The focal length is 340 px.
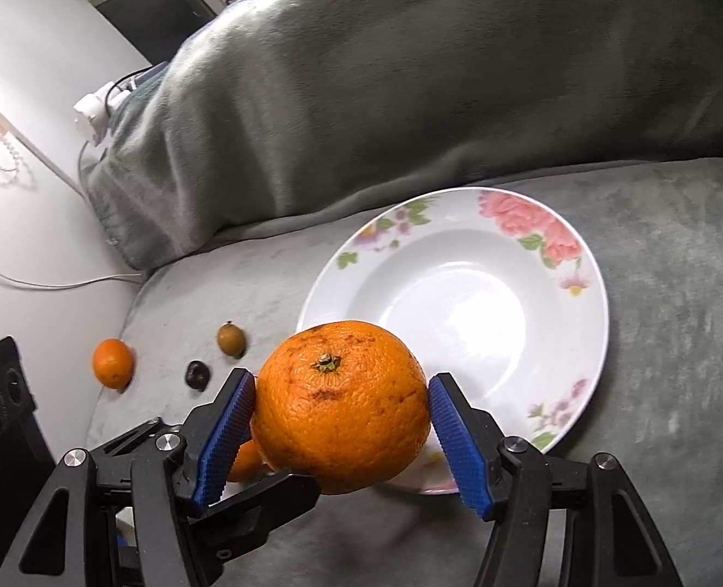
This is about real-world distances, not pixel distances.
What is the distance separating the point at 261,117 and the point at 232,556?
27.7 centimetres

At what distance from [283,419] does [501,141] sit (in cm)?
23.0

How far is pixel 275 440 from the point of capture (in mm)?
106

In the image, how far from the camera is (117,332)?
44.7 cm

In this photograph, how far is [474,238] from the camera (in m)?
0.200

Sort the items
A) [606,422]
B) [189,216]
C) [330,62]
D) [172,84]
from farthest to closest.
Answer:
[189,216], [172,84], [330,62], [606,422]

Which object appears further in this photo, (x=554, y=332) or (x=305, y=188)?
(x=305, y=188)

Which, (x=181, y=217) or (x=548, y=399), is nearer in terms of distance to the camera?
(x=548, y=399)

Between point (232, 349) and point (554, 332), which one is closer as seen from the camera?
point (554, 332)

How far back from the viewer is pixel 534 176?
0.727 ft

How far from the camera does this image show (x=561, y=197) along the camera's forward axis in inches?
7.75

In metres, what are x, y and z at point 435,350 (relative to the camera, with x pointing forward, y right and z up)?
(0.189, 0.043, -0.033)

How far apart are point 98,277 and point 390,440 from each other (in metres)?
0.545

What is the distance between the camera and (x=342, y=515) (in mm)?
159

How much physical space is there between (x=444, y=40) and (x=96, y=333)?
583 millimetres

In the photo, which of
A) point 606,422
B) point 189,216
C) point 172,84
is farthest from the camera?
point 189,216

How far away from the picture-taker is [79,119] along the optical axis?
265 mm

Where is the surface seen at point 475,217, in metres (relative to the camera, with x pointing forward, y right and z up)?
(0.198, 0.072, 0.047)

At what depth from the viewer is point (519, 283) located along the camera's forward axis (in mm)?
175

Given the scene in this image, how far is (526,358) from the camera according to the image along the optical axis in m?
0.154

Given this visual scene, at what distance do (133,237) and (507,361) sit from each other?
1.613 feet

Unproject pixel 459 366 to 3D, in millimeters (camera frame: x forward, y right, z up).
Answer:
(175, 54, -40)

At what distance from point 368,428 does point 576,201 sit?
0.650ft
